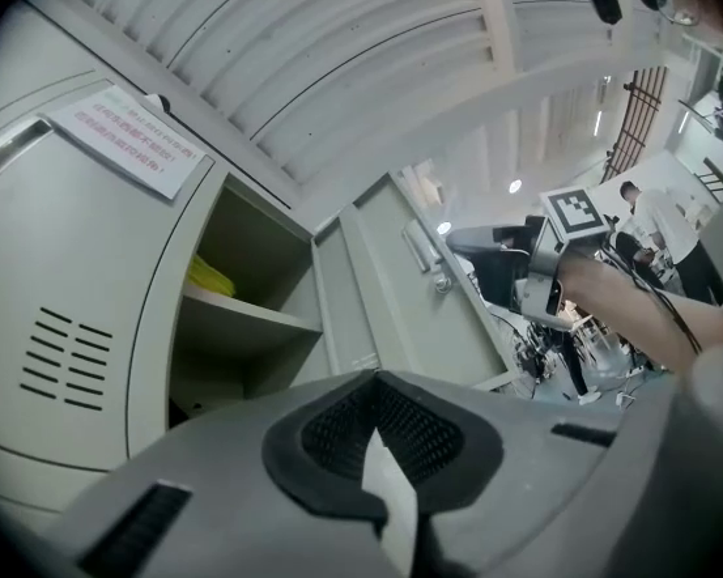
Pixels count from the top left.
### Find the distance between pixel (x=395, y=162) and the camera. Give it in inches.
45.7 in.

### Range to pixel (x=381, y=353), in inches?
12.4 in.

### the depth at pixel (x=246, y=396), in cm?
49.9 cm.

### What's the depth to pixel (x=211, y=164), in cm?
25.9 cm.

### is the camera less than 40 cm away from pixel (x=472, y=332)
Yes.

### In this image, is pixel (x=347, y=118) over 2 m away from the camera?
No.

